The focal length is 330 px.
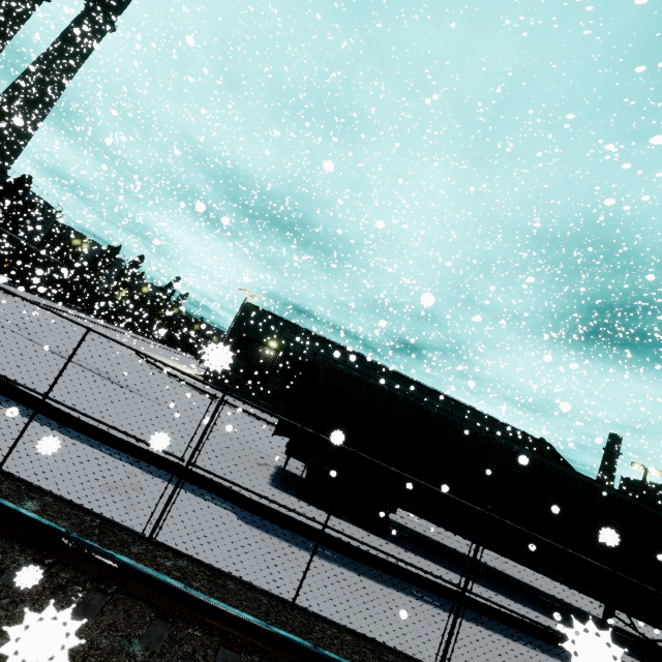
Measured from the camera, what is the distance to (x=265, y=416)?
25.2 meters

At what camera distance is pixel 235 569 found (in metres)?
4.57

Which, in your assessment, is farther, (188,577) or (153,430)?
(153,430)

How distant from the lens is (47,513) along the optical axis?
3.77 metres

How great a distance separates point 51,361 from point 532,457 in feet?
49.5

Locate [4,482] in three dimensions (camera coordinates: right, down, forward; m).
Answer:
(-3.97, 1.84, 4.03)

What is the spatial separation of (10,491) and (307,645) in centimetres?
377

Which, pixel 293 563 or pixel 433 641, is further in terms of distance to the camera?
pixel 293 563

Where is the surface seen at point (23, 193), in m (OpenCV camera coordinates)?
(-43.29, -19.28, 46.56)

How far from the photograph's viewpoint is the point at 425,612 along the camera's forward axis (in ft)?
22.1

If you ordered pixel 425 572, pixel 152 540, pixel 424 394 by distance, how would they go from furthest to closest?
pixel 424 394
pixel 425 572
pixel 152 540

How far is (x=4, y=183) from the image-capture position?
150ft

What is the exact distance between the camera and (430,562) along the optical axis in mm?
8453

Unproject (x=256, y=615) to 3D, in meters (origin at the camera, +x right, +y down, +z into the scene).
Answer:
(-0.83, 3.15, 3.66)

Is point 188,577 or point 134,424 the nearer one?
point 188,577

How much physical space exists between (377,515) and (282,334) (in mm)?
21735

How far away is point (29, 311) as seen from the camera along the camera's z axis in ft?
78.9

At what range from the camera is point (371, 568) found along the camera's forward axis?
7656mm

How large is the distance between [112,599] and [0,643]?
0.84 metres

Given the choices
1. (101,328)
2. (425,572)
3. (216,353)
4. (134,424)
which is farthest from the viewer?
(101,328)

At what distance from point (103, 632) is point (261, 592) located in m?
2.10

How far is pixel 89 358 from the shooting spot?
16.4 metres

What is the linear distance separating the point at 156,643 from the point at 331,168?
4.96m
